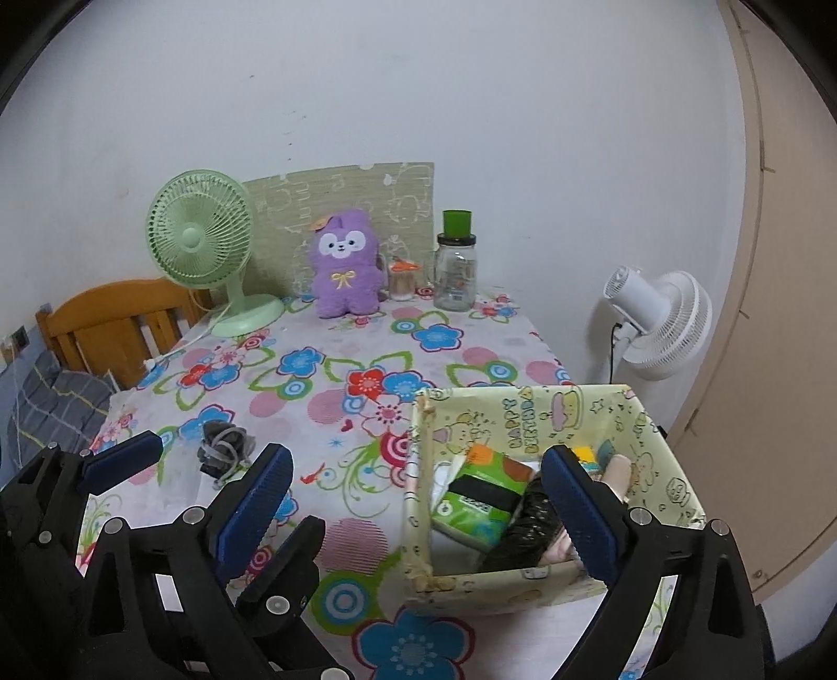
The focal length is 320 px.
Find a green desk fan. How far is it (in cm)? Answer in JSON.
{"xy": [201, 238], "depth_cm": 41.3}
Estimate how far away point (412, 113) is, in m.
0.52
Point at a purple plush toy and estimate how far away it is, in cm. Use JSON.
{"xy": [346, 264], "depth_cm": 57.3}
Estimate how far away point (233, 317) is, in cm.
57.4
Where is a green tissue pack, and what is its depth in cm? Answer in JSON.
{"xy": [484, 497], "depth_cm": 21.3}
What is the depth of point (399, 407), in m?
0.39
